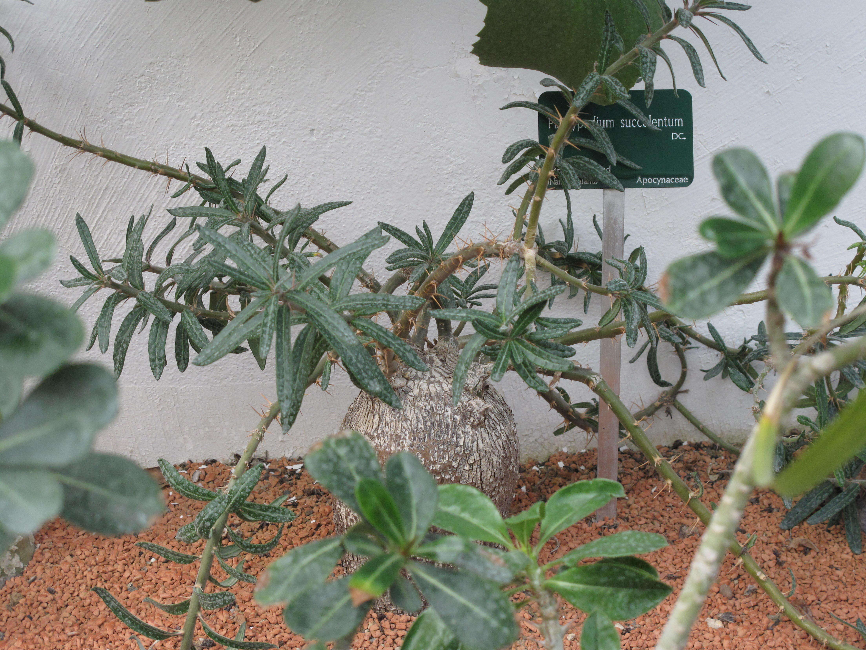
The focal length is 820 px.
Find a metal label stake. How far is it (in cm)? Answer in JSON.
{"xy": [609, 345], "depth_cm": 76.2}
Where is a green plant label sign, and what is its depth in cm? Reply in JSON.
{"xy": [634, 139], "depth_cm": 72.8}
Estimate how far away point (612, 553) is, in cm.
37.7
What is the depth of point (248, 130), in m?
0.82
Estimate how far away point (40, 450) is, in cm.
29.0
